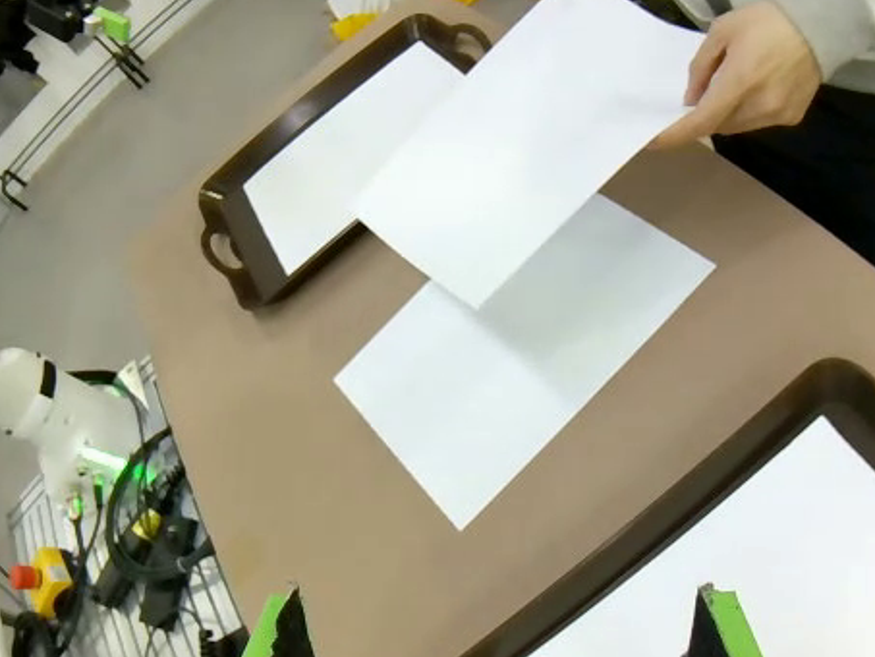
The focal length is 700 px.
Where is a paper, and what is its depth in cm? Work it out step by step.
Pixel: (466, 391)
Edges: (396, 454), (635, 215)
Apparent size = √((635 − 396)² + (454 − 215)²) = 338 px
Real size ≈ 29.4 cm
Distance = focal length × real size ÷ apparent size = 700 × 29.4 ÷ 338 = 60.9 cm
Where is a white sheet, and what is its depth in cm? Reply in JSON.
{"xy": [856, 603], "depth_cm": 39.7}
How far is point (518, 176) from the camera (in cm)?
48.5
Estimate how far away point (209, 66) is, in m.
3.15
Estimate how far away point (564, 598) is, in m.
0.46
